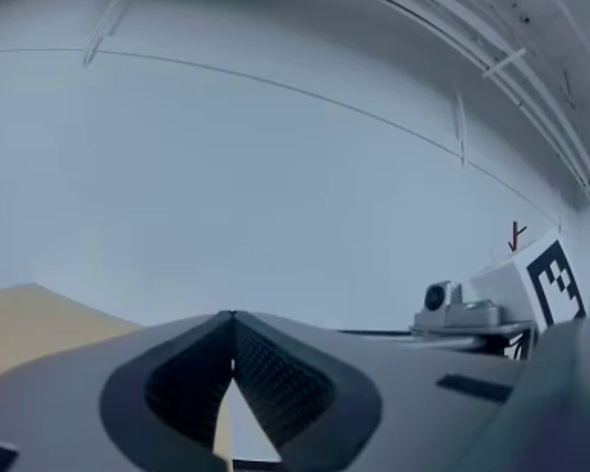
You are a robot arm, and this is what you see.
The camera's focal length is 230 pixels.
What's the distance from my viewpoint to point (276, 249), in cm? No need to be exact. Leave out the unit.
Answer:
111
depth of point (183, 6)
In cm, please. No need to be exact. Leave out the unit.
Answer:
95
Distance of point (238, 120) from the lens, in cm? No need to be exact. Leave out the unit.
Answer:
104
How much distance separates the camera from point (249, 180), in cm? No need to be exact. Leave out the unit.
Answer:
106
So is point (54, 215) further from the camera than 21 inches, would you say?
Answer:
Yes.
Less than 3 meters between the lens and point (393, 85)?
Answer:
Yes.
